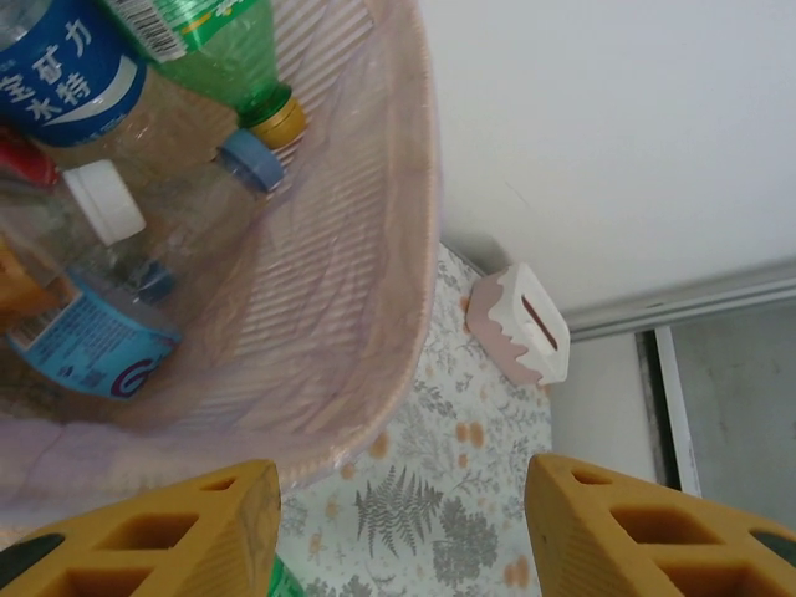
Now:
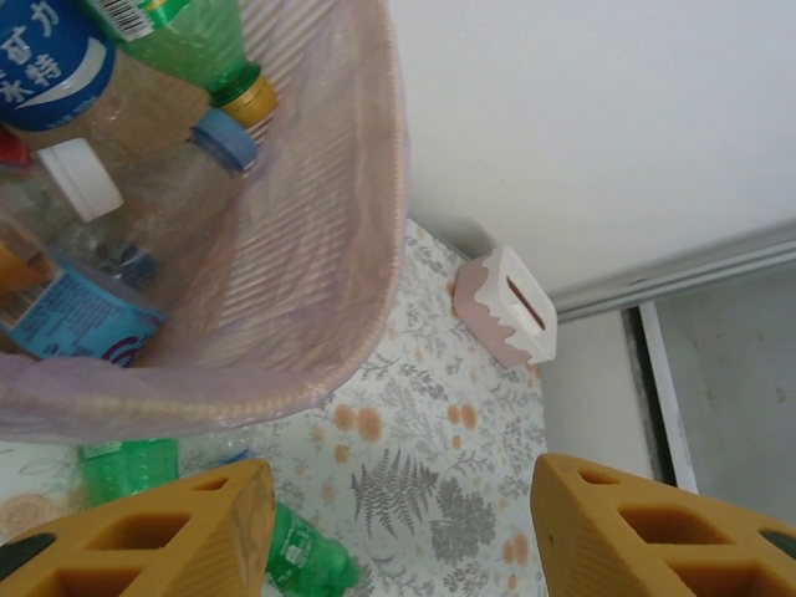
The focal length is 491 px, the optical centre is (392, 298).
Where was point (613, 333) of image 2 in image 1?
[626, 356]
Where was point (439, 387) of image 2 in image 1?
[448, 404]
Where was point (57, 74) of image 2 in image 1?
[87, 92]
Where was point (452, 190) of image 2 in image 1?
[471, 205]
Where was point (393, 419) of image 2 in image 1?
[401, 436]
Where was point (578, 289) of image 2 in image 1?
[593, 309]
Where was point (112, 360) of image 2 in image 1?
[124, 383]
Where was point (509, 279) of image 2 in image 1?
[524, 297]
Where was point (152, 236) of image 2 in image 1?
[172, 257]
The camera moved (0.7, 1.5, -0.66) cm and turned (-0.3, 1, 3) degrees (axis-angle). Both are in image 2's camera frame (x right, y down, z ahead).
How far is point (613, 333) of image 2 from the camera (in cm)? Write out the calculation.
Match in image 1: (626, 356)
Lens distortion: small
With the camera's turn undone = (626, 356) rotated by (0.3, -1, -3) degrees = (618, 341)
Shift in y = 341 − 333 = 8 px, too small to triangulate
Depth by eye ≈ 102.3 cm
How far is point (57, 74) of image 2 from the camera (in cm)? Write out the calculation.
Match in image 1: (87, 92)
Lens distortion: small
With the camera's turn undone = (87, 92) rotated by (0.3, -1, -3) degrees = (64, 103)
Shift in y = 103 − 74 = 29 px
Pixels from centre = 103 − 298 = -195 px
Depth = (focal length × move down − pixels from centre × move ahead) ÷ shift = (491 × 1.5 − (-195) × (-0.66)) ÷ 29 = (736.5 − 128.7) ÷ 29 = 607.8 ÷ 29 = 21.0 cm
